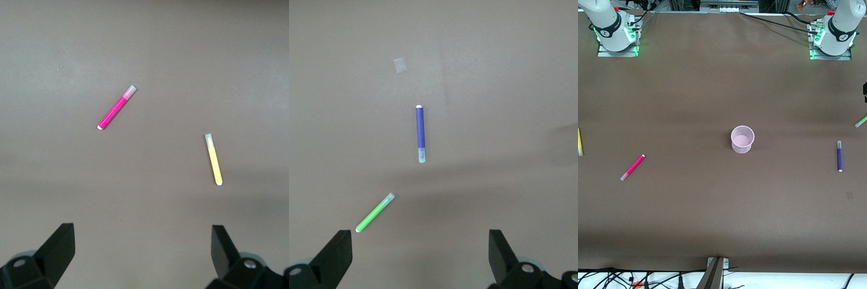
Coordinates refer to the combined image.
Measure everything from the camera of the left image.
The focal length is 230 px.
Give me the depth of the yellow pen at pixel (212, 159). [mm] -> 568 mm
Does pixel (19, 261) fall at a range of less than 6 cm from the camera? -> No
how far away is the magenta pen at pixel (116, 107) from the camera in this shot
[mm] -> 566 mm
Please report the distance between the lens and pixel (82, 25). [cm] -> 55.7 cm
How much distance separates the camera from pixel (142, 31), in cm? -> 54.8 cm
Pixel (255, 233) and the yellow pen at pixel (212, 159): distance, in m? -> 0.232 m
